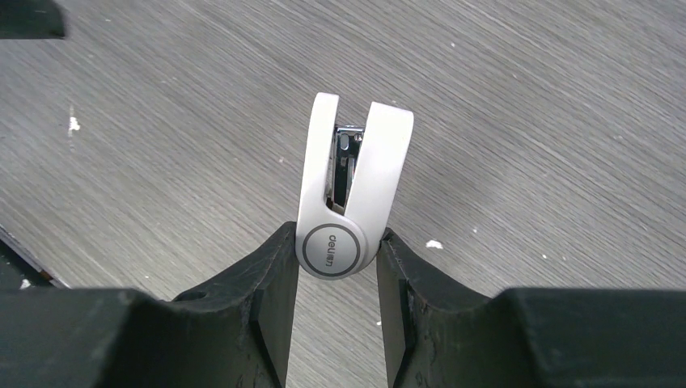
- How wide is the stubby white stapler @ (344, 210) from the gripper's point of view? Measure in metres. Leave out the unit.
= 0.032
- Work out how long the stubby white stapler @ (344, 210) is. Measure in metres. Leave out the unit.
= 0.057
